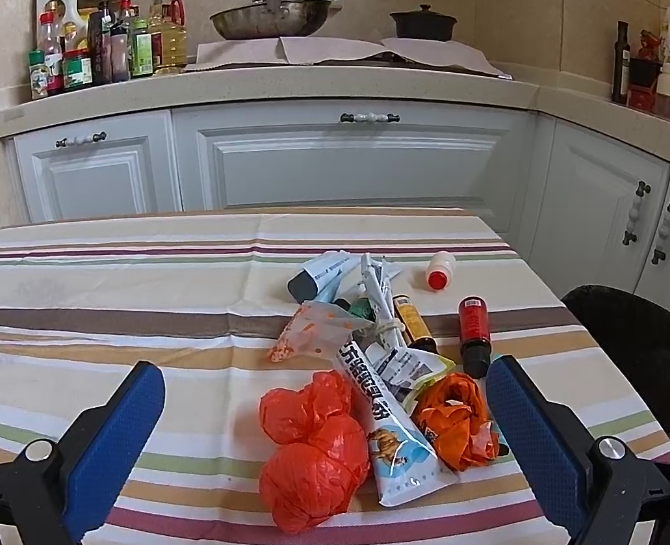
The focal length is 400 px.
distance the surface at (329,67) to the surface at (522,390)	0.72 meters
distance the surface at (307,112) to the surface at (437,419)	0.67 meters
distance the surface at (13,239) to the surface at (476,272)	0.61 meters
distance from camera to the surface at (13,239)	0.44 meters
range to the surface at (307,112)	0.73 meters
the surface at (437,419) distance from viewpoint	0.20 meters
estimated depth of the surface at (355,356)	0.23 meters
